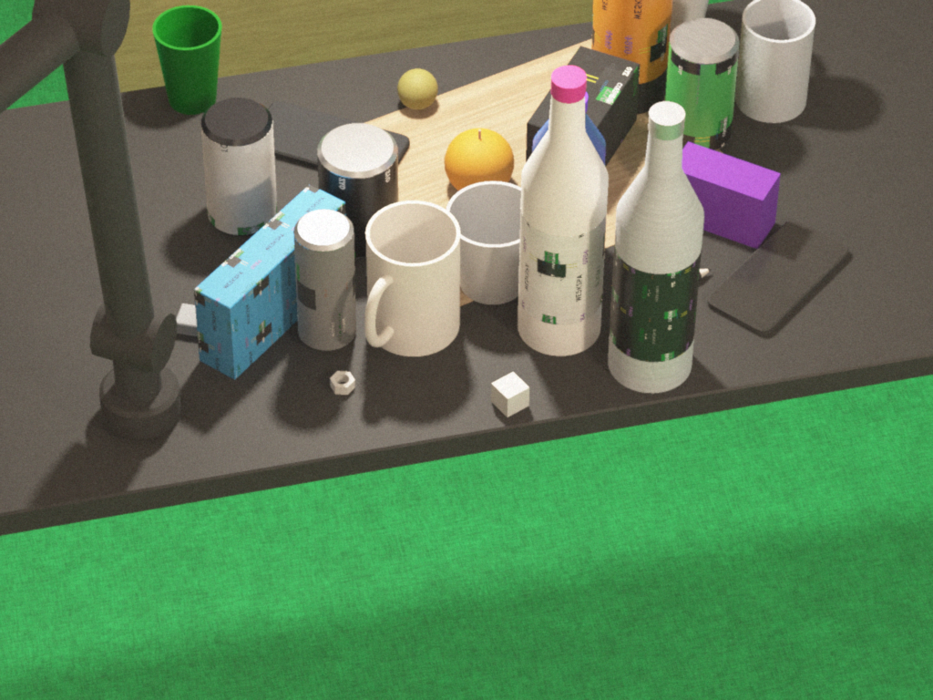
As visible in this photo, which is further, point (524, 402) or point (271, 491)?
point (271, 491)

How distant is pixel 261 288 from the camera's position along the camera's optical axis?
9.137 ft

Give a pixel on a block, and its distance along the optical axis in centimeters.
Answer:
(509, 394), 277.5 centimeters

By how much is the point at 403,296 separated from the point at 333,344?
0.300 ft

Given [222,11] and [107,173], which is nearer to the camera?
[107,173]

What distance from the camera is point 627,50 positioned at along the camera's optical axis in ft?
9.881

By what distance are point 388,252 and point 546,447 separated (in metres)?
1.204

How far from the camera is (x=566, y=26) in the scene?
3165 millimetres

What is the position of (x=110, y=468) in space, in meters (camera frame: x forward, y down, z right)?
(2.744, 0.103, -0.312)

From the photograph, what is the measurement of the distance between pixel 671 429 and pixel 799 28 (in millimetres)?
1077

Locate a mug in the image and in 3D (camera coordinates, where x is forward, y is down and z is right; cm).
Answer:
[413,279], at (276.9, -6.2, -4.7)

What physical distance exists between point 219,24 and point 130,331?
455mm

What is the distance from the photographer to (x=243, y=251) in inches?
110.35

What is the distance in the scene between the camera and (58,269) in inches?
114.82

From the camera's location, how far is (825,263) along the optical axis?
2.916 m

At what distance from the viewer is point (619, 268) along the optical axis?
8.949 ft

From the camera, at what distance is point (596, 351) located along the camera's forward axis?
2847 mm

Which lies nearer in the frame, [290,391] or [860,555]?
[290,391]

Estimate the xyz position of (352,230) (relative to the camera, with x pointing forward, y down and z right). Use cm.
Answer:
(276.6, -10.6, -10.1)
